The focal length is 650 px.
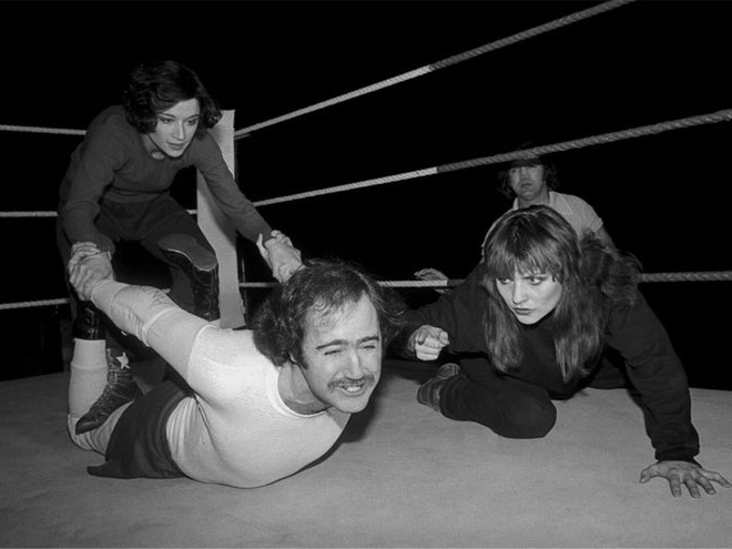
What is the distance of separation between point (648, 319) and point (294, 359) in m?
0.64

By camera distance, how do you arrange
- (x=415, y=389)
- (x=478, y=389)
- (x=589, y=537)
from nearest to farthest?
(x=589, y=537) → (x=478, y=389) → (x=415, y=389)

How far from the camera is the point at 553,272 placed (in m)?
1.14

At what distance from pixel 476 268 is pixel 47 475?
93 centimetres

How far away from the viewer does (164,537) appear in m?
0.93

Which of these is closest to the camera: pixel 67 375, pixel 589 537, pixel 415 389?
pixel 589 537

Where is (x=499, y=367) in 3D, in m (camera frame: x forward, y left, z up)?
(1.28, -0.26, -0.18)

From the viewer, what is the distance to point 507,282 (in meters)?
1.19

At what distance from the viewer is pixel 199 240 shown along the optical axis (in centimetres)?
164

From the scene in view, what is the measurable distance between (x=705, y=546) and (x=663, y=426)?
0.29 m

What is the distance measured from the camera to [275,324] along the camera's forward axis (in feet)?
3.20

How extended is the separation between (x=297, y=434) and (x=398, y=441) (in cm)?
34

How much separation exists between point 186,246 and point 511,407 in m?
0.82

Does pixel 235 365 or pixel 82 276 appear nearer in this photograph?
pixel 235 365

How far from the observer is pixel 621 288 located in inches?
46.2

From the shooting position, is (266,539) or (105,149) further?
(105,149)

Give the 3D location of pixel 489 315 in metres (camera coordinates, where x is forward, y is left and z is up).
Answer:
(1.28, -0.24, -0.08)

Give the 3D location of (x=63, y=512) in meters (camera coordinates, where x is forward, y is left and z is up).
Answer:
(1.02, 0.48, -0.38)

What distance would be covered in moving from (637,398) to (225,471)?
0.96 m

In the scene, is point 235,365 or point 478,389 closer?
point 235,365

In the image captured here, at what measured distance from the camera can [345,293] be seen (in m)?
0.93

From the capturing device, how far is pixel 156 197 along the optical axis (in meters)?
1.68

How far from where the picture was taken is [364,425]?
141cm
